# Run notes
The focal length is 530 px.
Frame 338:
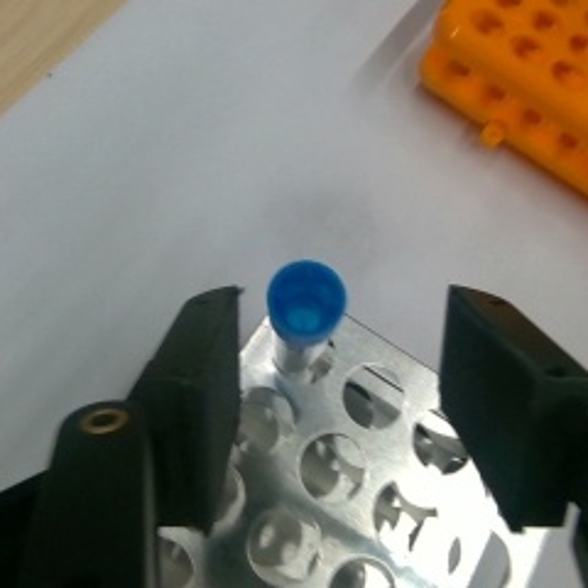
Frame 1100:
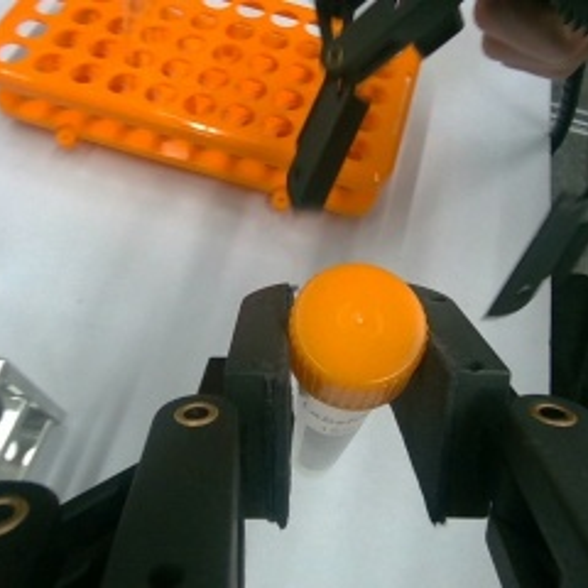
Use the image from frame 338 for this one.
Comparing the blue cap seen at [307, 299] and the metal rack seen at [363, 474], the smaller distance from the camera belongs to the blue cap.
